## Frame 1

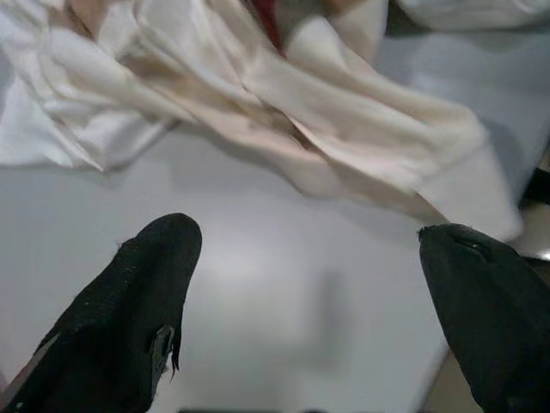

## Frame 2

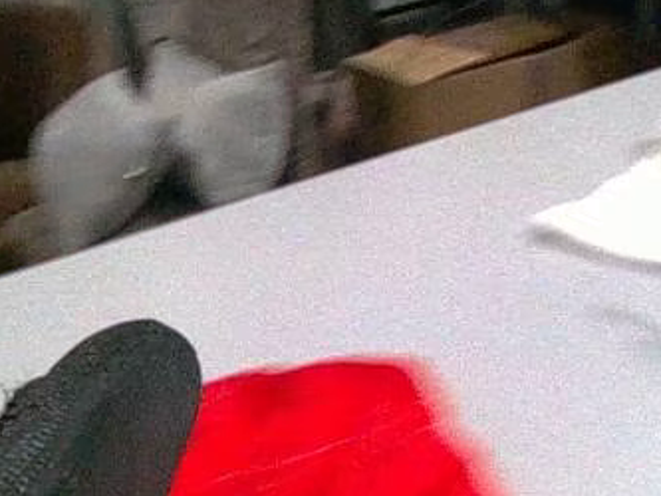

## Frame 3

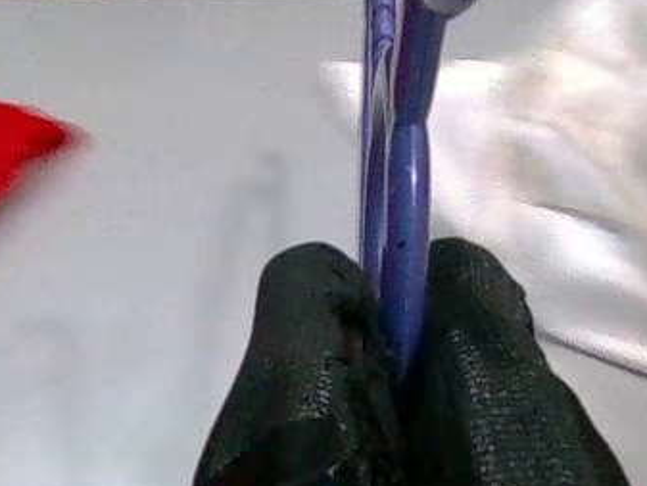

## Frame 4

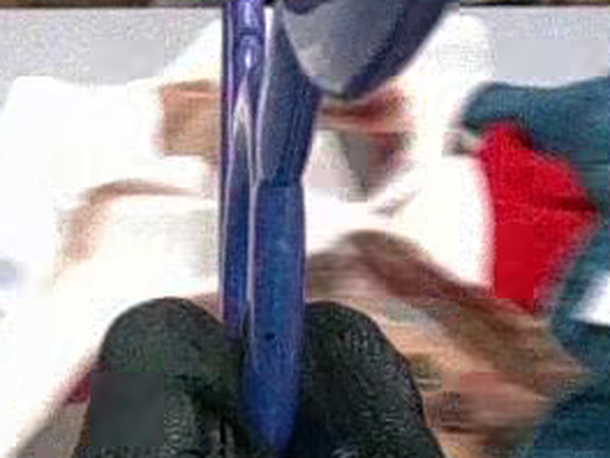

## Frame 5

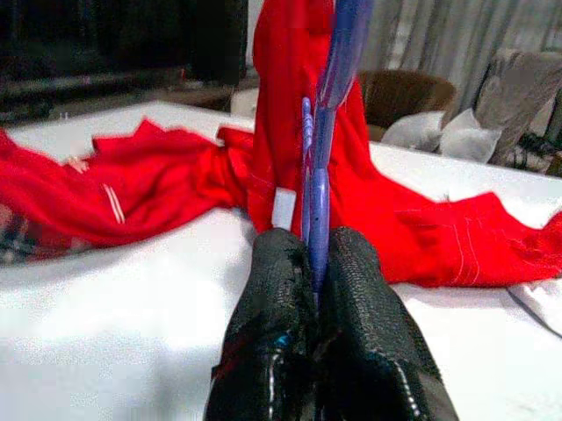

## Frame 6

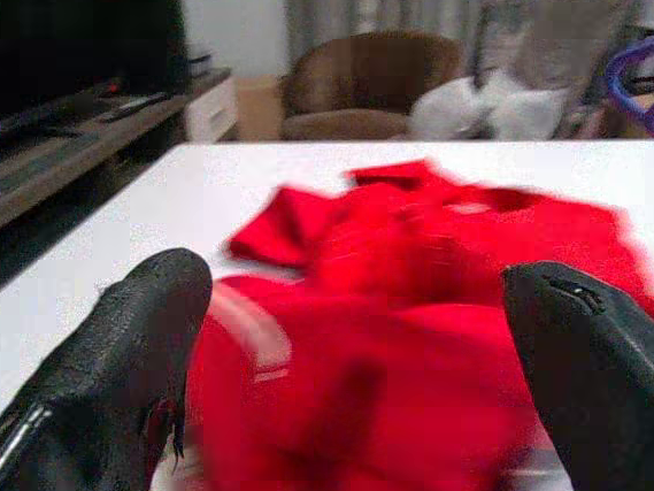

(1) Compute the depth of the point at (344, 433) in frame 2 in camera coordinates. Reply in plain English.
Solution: About 27.9 cm.
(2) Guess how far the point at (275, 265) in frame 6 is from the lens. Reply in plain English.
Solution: Looks like 38.6 cm.
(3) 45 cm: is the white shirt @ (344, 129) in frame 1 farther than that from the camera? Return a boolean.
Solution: false
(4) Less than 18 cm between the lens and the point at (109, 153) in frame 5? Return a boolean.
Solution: false
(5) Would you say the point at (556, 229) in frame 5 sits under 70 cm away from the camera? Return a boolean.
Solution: true
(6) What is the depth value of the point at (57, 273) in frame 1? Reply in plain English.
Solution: Roughly 30.8 cm from the viewpoint.
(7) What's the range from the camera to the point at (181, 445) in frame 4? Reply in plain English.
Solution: Maybe 6.6 cm.
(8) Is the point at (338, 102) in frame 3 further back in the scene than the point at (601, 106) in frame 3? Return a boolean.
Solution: true
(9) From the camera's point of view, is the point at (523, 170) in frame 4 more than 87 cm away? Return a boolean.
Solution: false
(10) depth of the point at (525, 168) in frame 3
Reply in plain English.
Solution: The point at (525, 168) in frame 3 sits about 34.0 cm away.
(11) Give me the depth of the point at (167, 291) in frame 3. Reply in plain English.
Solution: I'd estimate 30.7 cm.
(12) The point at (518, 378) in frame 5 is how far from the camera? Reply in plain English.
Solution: Depth: 21.8 cm.
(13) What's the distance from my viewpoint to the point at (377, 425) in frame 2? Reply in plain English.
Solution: It's 28.6 cm away.
